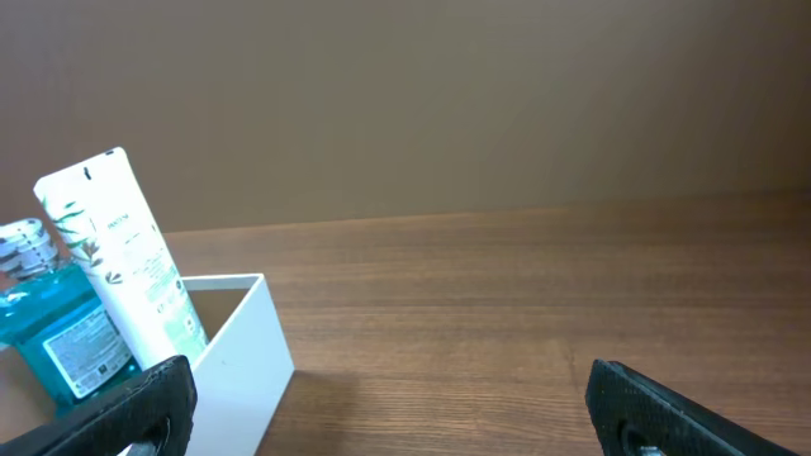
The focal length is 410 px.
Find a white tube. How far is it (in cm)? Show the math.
Location: (91, 196)
Edge pixels: (91, 282), (166, 248)
Span in the image = √((166 − 91)² + (282 − 248)²) = 82 px
Actual span ≈ 5.3 cm
Distance from the camera = focal length × actual span / span in the image = 410 × 5.3 / 82 = 26.5 cm
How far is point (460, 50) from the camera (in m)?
0.517
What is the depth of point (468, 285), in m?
0.451
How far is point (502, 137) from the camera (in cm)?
56.2
